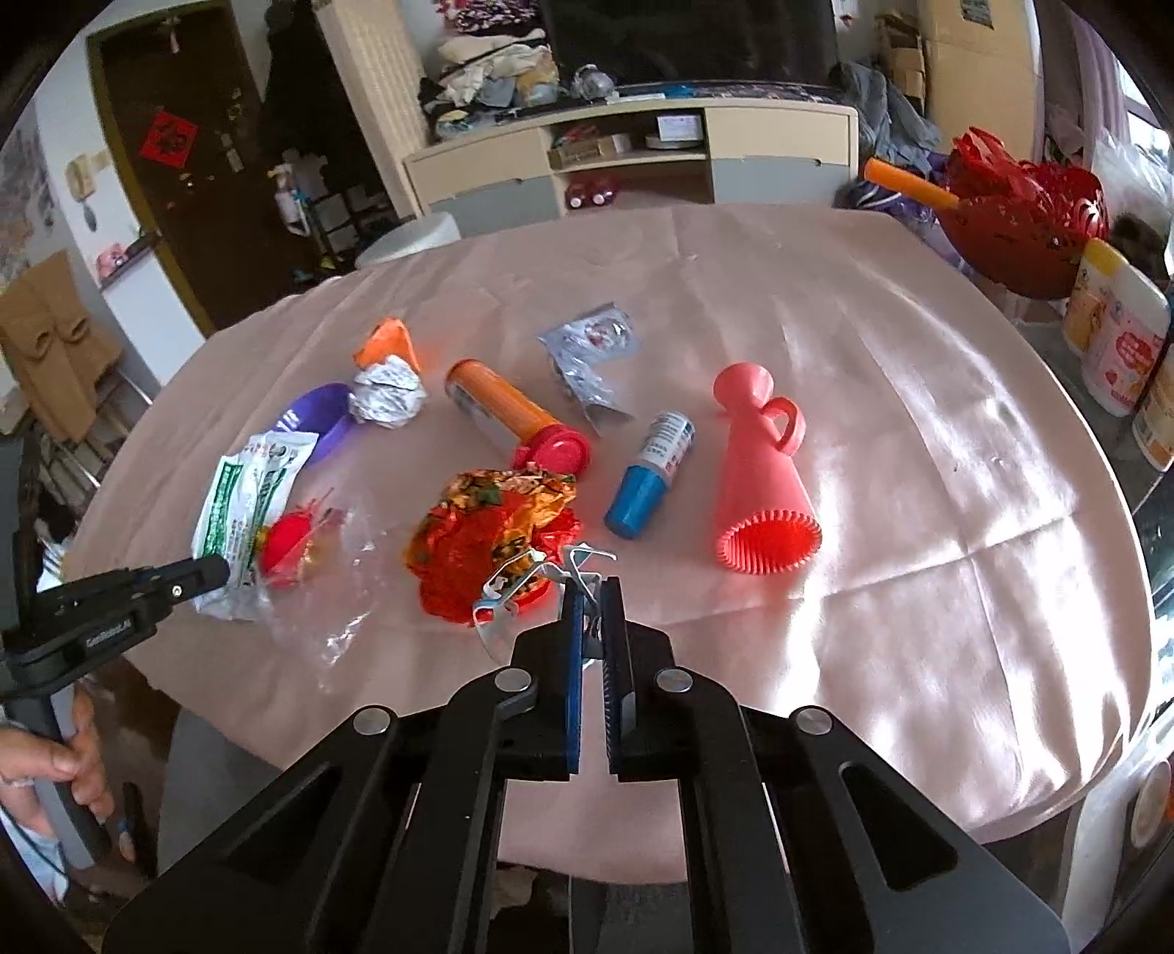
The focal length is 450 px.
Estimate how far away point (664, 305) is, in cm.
27.8
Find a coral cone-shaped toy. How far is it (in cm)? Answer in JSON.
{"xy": [763, 478], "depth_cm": 14.4}
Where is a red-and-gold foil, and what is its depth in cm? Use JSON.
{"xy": [491, 543], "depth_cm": 14.7}
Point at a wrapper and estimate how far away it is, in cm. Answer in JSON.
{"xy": [243, 505], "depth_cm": 20.3}
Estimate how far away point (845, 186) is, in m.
1.026
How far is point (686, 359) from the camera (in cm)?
23.7
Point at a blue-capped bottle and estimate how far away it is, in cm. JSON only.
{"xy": [650, 470], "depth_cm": 17.6}
